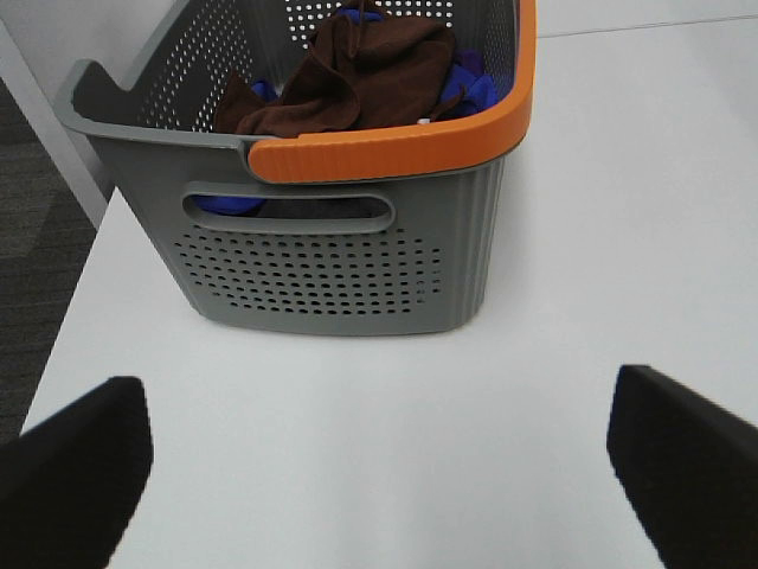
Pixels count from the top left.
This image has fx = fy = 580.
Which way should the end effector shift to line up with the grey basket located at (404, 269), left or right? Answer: right
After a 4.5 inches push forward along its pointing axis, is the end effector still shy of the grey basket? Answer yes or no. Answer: Yes.
